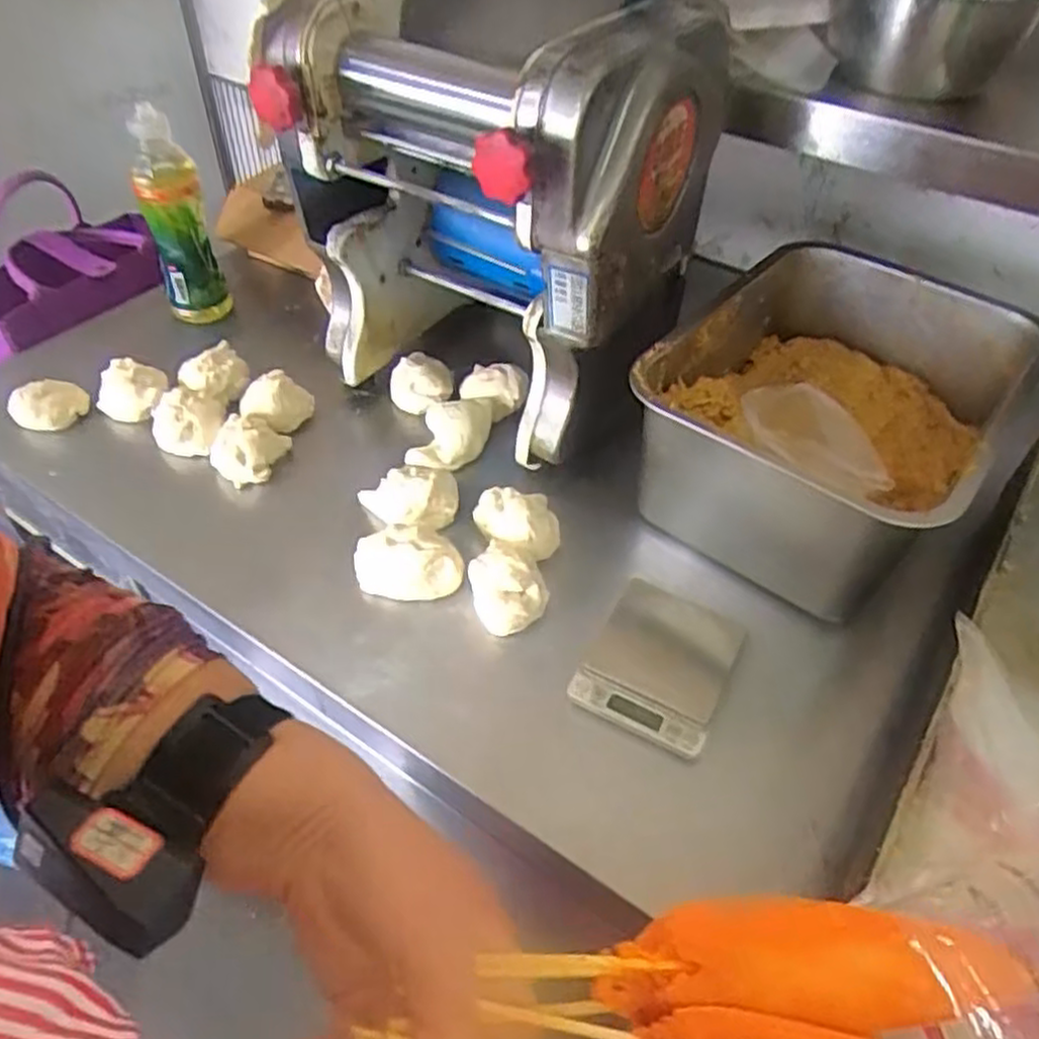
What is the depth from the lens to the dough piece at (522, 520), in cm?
66.9
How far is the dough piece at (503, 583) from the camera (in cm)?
62.1
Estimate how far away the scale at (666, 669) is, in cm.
58.9
